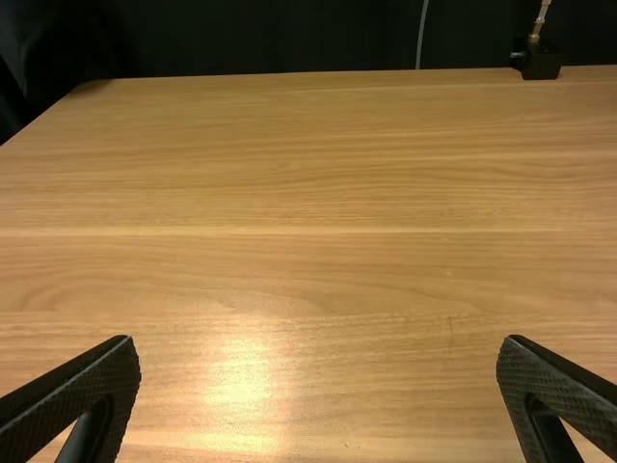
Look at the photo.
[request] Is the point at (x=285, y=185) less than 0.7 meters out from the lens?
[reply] Yes
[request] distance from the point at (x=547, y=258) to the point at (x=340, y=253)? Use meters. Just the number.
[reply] 0.153
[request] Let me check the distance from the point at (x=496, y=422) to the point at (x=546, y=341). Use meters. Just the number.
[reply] 0.065
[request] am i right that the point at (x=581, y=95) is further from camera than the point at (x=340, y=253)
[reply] Yes
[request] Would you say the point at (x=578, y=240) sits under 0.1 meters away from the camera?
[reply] No
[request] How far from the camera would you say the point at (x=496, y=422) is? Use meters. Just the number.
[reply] 0.197
